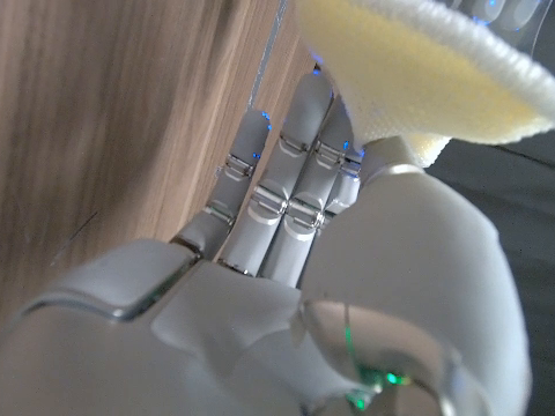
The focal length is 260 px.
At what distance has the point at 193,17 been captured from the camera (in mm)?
195

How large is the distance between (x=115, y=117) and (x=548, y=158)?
2.245ft

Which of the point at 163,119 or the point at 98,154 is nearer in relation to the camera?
the point at 98,154

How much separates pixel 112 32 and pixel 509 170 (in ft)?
2.094

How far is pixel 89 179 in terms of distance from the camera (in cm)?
16.7

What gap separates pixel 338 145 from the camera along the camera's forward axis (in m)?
0.118

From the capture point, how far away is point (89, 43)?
13.9cm

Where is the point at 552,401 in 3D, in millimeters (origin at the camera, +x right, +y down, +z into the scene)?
(635, 414, 537)

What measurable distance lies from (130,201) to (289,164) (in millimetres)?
149

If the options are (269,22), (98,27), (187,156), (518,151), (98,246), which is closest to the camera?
(98,27)

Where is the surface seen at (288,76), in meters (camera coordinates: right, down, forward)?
(0.020, -0.200, 0.432)

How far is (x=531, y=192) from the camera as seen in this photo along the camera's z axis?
0.475 metres

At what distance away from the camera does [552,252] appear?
0.485 metres

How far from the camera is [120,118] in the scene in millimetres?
171

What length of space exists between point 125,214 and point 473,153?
1.932 ft

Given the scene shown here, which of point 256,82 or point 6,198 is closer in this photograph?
point 6,198

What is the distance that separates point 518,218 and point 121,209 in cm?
67.2

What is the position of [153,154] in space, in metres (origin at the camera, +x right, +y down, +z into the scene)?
(-0.096, -0.038, 0.209)

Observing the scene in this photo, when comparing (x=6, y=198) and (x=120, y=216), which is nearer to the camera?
(x=6, y=198)

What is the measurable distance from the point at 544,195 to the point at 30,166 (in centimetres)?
72.8

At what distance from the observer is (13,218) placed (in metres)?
0.136

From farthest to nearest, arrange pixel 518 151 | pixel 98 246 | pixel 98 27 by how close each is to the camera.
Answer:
pixel 518 151, pixel 98 246, pixel 98 27

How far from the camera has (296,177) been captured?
117 millimetres
